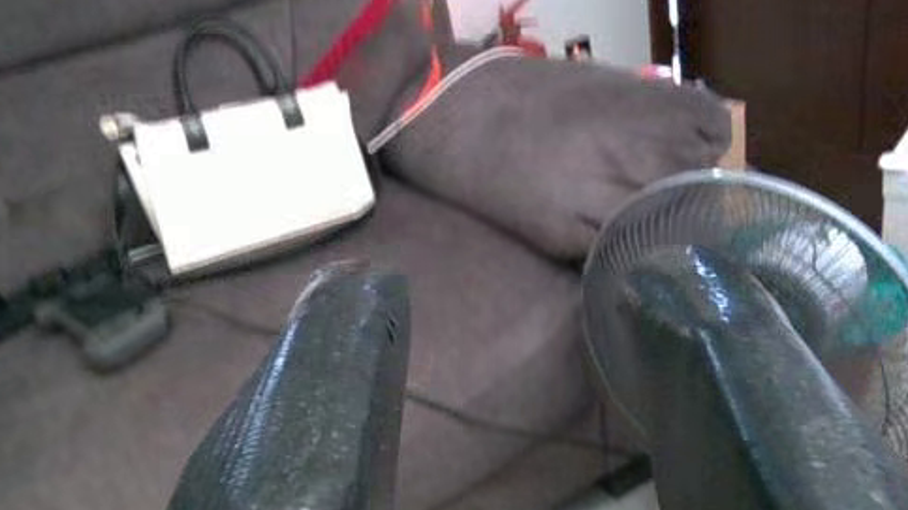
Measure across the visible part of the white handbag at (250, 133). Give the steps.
Actual size ≈ 28.5 cm
Endpoints: (135, 189), (340, 91)
Size in pixels = √((340 - 135)² + (189 - 91)²) = 227 px
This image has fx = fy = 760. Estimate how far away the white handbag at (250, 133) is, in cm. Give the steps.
Depth = focal length × actual size / size in pixels = 760 × 28.5 / 227 = 95.4 cm
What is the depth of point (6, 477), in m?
0.687
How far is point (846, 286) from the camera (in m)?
0.630
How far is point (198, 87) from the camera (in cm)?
103.6
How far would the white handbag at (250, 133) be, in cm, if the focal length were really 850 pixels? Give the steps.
Depth = focal length × actual size / size in pixels = 850 × 28.5 / 227 = 106.7 cm
